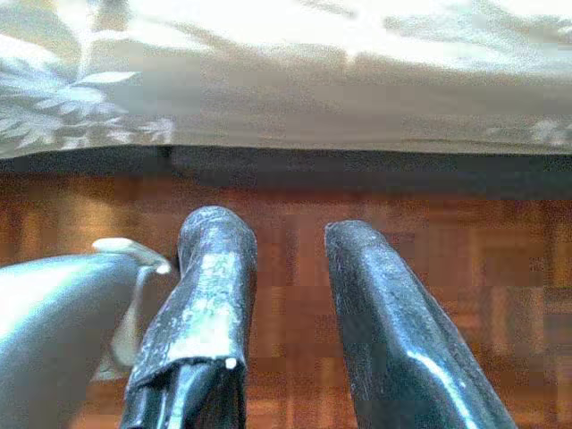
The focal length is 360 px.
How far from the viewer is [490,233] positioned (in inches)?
32.73

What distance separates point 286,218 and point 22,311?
0.576m

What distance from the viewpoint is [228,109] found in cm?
37.1

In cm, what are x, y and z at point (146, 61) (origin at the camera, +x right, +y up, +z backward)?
(-11.4, 12.7, -30.3)

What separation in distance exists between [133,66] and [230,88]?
84mm

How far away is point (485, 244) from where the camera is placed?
2.709 feet

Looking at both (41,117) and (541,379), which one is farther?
(541,379)

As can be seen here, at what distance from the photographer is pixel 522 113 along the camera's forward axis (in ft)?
1.235

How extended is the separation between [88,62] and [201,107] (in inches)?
4.20

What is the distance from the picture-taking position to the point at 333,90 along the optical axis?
1.118 feet

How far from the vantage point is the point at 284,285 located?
719 mm

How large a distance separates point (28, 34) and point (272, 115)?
216 mm

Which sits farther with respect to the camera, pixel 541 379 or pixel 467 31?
pixel 541 379

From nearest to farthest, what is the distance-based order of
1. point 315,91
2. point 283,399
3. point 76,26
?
point 76,26, point 315,91, point 283,399

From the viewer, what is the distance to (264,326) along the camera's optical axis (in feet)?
2.340

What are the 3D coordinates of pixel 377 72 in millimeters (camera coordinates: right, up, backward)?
(88, 124, -320)

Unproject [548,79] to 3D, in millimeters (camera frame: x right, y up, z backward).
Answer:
(253, 123, -330)

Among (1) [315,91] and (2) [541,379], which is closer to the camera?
(1) [315,91]

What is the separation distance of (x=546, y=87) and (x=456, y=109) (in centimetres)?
8.0

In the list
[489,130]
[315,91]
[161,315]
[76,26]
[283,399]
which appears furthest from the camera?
[283,399]

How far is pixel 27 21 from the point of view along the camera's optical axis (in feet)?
0.894

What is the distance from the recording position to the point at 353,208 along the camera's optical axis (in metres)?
0.748

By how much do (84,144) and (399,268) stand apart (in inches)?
18.73
